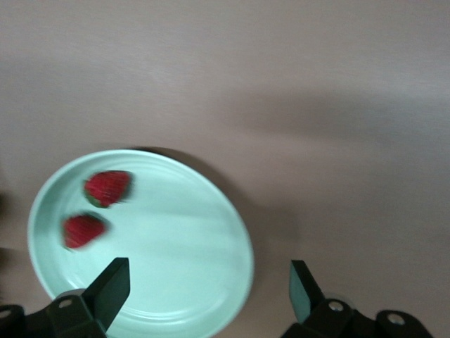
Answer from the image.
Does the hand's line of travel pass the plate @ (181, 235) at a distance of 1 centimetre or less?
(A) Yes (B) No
(B) No
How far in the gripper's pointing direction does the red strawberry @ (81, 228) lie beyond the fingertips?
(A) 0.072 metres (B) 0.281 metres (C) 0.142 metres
(A) 0.072 metres
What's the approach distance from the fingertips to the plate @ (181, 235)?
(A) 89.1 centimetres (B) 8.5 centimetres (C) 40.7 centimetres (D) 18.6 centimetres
(B) 8.5 centimetres
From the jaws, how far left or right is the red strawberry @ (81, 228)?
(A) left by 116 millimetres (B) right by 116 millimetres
(A) left by 116 millimetres
